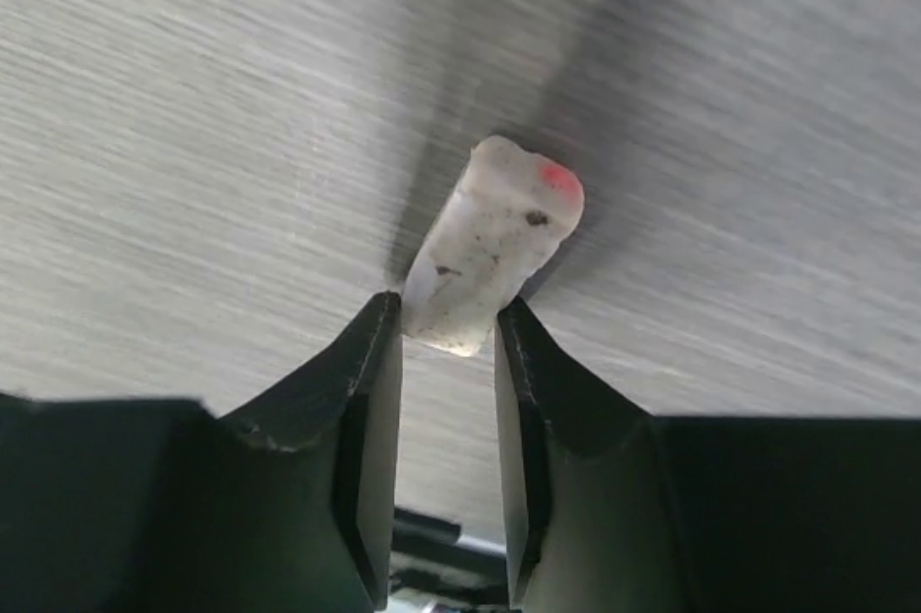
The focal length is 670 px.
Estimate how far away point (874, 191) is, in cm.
11.2
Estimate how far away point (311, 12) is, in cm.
10.2
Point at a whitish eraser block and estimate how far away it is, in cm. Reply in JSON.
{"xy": [515, 204], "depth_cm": 11.4}
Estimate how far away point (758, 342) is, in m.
0.150
